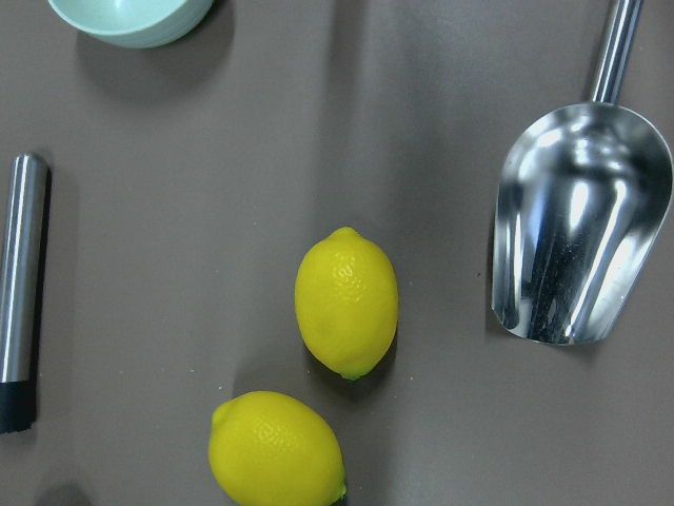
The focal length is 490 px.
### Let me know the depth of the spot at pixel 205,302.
356 millimeters.

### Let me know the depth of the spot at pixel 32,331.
365 millimeters.

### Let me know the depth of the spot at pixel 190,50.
384 millimeters.

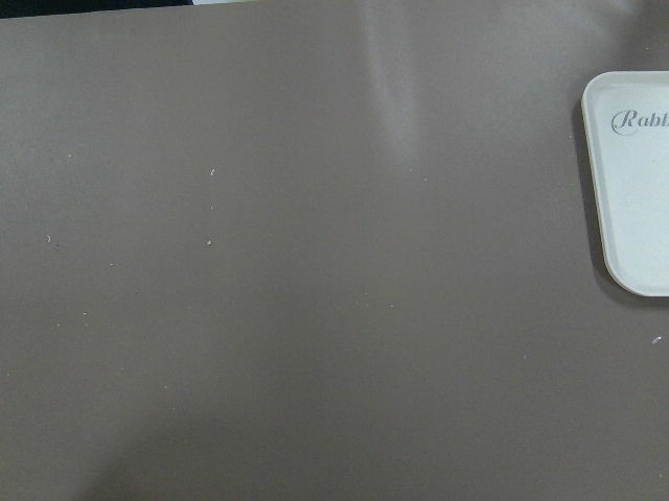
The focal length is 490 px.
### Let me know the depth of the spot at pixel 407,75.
491 millimeters.

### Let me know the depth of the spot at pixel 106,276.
447 millimeters.

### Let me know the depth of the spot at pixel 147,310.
436 millimeters.

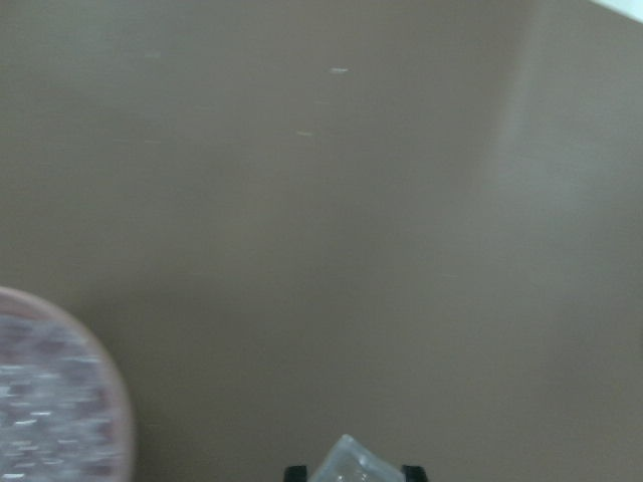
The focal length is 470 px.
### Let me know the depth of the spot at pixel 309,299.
356 millimeters.

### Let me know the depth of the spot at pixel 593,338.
365 millimeters.

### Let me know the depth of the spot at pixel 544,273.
376 millimeters.

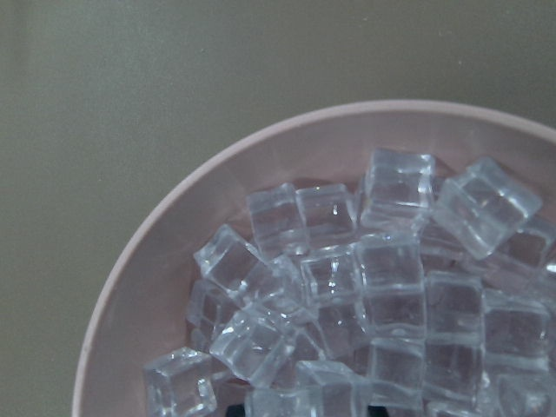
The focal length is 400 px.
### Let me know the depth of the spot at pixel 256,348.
156 millimeters.

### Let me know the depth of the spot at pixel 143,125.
262 millimeters.

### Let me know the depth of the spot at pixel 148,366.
158 millimeters.

